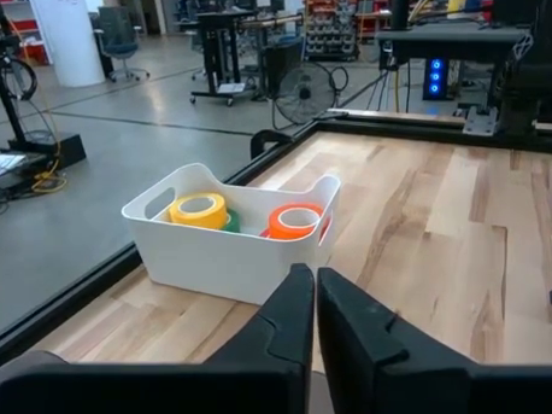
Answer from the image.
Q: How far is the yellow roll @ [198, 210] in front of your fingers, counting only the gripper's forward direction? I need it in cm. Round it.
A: Still 32 cm.
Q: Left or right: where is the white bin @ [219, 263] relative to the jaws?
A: Confirmed: left.
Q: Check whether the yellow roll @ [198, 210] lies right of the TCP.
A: No.
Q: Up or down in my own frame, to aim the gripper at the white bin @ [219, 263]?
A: In gripper coordinates, pointing straight at the white bin @ [219, 263] requires the gripper to move down.
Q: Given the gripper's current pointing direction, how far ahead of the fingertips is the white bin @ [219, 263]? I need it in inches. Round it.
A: 9 in ahead.
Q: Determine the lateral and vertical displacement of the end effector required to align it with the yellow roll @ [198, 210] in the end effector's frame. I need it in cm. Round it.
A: Shift 10 cm to the left and 9 cm down.
